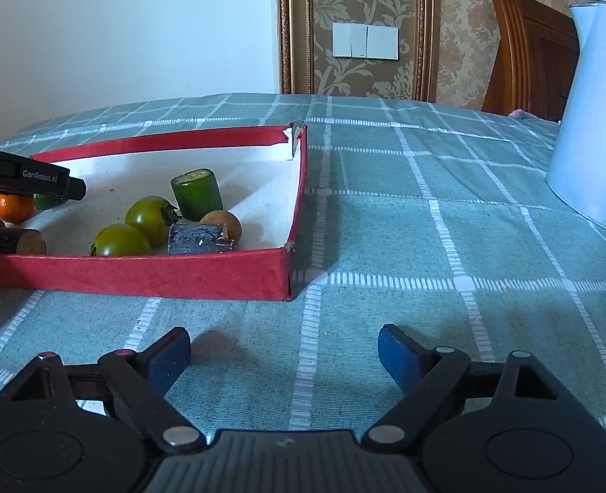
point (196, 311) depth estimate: 177 millimetres
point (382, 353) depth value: 140 millimetres
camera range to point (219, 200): 246 millimetres
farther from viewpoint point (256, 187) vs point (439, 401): point (256, 187)
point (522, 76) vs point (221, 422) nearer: point (221, 422)
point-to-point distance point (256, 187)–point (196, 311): 135 millimetres
